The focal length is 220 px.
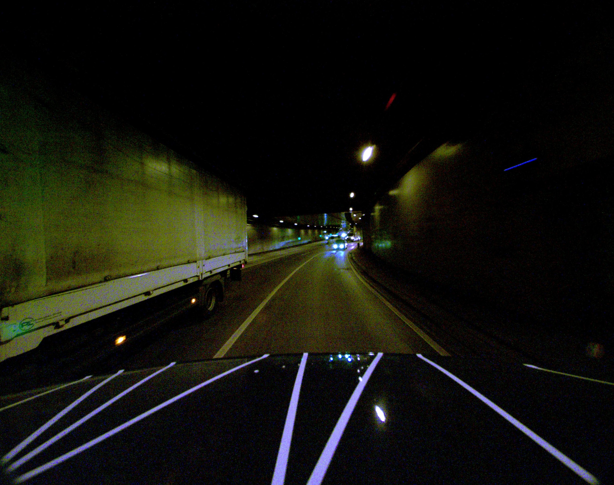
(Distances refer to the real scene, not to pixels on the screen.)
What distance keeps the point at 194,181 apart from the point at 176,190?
62 centimetres

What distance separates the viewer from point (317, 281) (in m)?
9.30

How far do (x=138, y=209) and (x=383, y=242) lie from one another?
44.3ft

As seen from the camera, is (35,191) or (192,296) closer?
(35,191)

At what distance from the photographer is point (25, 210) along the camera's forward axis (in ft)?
5.16

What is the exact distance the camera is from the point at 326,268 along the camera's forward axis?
43.5ft

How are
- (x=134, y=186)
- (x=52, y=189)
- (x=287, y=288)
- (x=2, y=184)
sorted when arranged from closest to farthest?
(x=2, y=184)
(x=52, y=189)
(x=134, y=186)
(x=287, y=288)

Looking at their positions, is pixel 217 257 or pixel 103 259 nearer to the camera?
pixel 103 259

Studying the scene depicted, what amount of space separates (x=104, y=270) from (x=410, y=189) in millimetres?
8997

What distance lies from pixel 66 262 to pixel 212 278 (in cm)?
264

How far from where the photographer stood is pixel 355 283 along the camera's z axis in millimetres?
8601

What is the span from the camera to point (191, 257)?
11.9 ft

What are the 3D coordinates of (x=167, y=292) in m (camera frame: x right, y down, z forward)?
(-1.93, 0.70, 3.06)

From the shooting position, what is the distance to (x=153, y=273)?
280 cm

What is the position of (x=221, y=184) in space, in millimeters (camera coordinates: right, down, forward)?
(-1835, -1248, 4747)

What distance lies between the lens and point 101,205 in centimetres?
213

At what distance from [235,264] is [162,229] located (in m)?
2.75

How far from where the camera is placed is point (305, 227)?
57.8 metres

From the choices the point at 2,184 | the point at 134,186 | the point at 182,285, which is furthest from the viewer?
the point at 182,285

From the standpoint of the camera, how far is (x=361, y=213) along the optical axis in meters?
31.2

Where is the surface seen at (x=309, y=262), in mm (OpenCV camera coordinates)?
(220, 1527, 17265)

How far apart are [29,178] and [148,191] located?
1.16 meters

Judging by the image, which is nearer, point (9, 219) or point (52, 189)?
point (9, 219)
